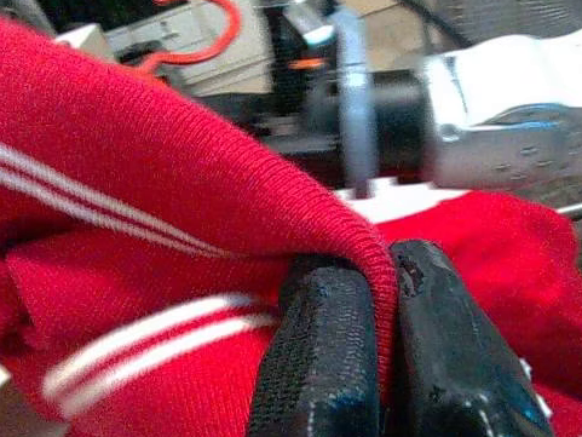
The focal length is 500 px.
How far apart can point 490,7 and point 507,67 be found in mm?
502

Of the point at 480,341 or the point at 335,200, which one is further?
the point at 335,200

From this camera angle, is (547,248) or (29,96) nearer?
(29,96)

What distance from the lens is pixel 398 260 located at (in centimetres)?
8.1

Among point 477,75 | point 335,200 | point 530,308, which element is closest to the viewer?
point 335,200

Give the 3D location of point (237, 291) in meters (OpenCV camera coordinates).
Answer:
(-0.011, 0.016, 0.107)

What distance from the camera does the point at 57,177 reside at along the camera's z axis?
0.328 ft

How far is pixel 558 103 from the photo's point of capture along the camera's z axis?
181mm

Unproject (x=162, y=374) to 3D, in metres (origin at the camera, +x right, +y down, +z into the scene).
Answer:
(-0.026, 0.032, 0.101)

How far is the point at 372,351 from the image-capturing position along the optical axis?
0.064m

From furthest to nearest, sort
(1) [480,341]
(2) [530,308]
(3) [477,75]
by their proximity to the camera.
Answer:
(2) [530,308] → (3) [477,75] → (1) [480,341]

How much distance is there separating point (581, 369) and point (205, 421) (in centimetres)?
27.6

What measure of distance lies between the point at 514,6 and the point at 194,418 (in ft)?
2.182

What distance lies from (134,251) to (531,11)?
0.648m

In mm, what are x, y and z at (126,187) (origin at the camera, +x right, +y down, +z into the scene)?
(-32, -6, 96)

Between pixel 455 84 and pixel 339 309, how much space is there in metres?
0.158

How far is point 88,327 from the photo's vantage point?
0.373 feet

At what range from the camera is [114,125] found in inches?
3.45

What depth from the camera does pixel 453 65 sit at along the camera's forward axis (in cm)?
20.3

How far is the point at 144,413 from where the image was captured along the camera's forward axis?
101 mm

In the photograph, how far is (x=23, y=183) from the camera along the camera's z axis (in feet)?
0.340

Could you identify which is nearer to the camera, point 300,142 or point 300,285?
point 300,285

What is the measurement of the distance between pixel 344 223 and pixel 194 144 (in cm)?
2.9
